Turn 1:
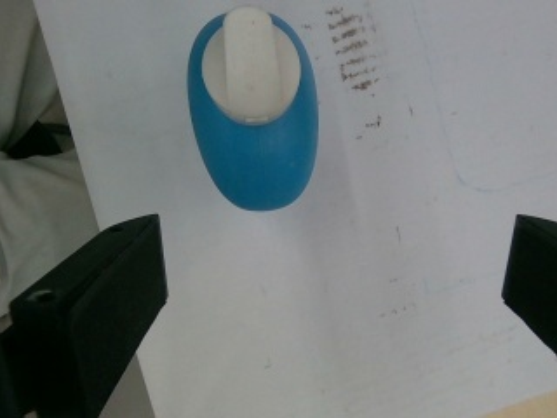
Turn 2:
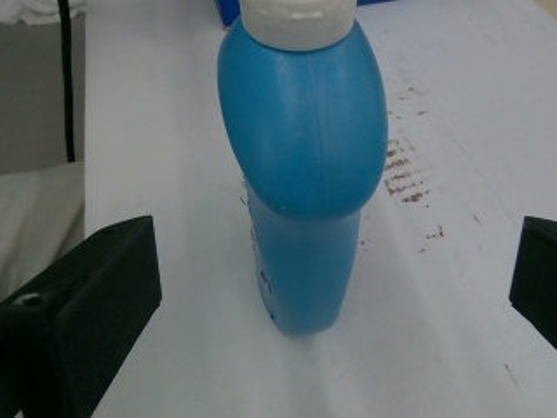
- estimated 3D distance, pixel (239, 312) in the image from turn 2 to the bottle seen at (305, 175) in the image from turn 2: 157mm
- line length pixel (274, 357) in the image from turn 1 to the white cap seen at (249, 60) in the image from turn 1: 264mm
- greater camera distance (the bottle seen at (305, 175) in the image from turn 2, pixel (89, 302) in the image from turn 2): The bottle seen at (305, 175) in the image from turn 2
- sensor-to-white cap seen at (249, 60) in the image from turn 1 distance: 118mm
